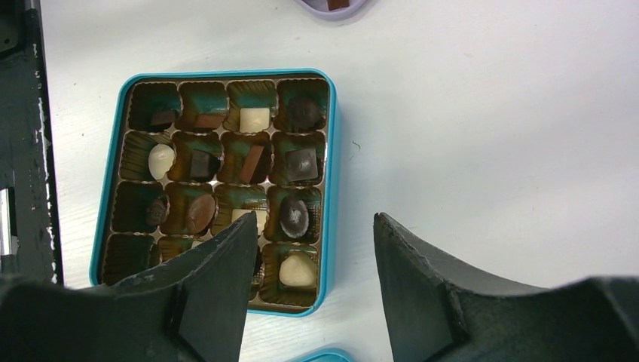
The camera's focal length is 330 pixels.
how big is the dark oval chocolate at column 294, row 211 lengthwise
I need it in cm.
around 3.4 cm
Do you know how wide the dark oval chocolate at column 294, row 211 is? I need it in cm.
around 2.3 cm
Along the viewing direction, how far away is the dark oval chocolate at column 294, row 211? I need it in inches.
around 10.2 in
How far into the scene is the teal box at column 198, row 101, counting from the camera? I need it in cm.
around 29.0 cm
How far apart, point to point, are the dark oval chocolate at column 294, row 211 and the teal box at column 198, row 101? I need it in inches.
around 5.2 in
